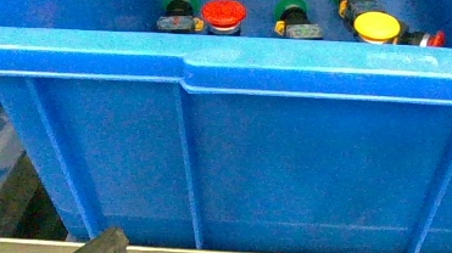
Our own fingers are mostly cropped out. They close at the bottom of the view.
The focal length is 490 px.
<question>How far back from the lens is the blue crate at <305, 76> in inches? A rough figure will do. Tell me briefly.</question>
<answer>Close to 8 in.</answer>
